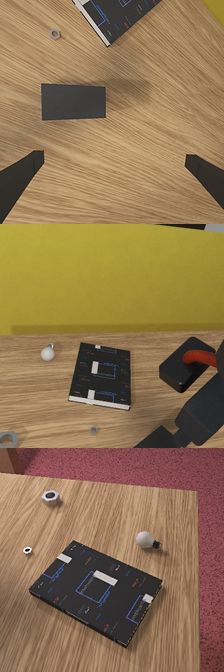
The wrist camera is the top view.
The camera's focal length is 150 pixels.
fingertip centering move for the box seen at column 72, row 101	Left 5.3cm, then up 2.8cm.
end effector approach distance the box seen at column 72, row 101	11.2cm.
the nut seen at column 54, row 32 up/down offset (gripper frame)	Up 14.9cm.
